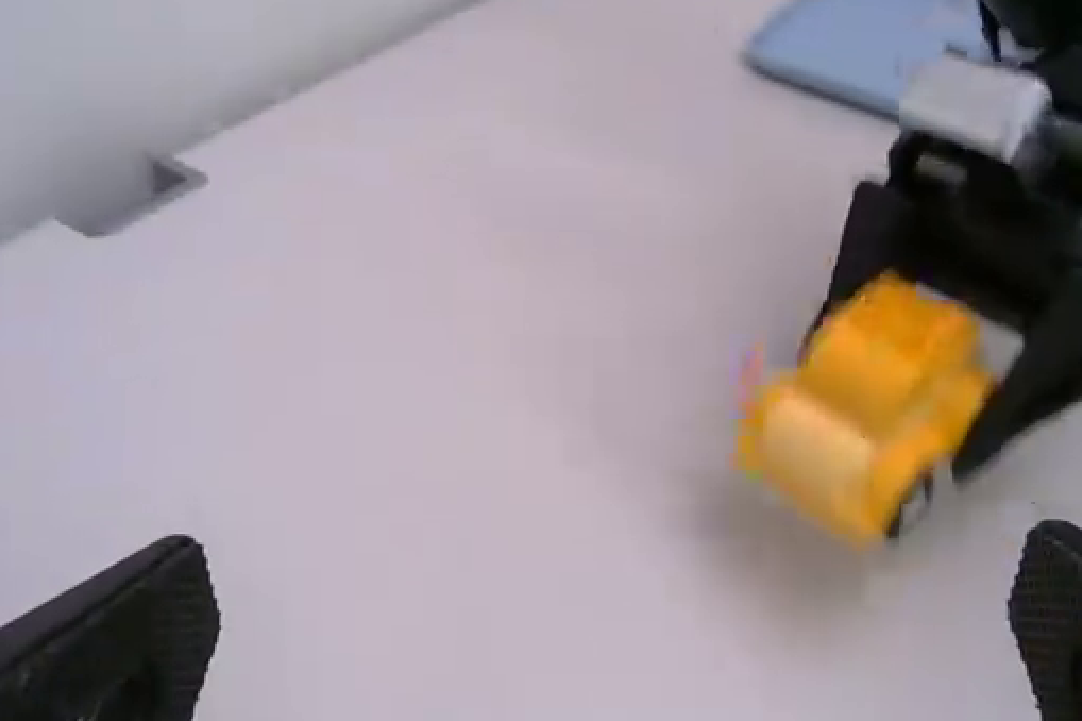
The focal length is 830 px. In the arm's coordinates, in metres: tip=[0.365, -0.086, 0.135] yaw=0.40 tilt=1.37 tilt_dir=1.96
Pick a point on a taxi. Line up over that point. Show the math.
Taxi: pixel (870, 394)
Going straight down, the gripper lands: below the picture
Error right in the picture ≈ 0.085 m
Error up in the picture ≈ 0.125 m
Picture right, in the arm's axes = (cos(yaw), sin(yaw)) = (cos(0.40), sin(0.40)) = (0.921, 0.389)
Picture up, in the arm's axes = (-sin(yaw), cos(yaw)) = (-0.389, 0.921)
Move = error right × picture right + error up × picture up = 0.085 × (0.921, 0.389) + 0.125 × (-0.389, 0.921) = (0.030, 0.148) m
New position = tip + move = (0.365, -0.086) + (0.030, 0.148) = (0.395, 0.062) m
Distance to move = √(0.030² + 0.148²) = 0.151 m
Lined up before the move (within 0.02 m)? 0.151 ≥ 0.02, so no
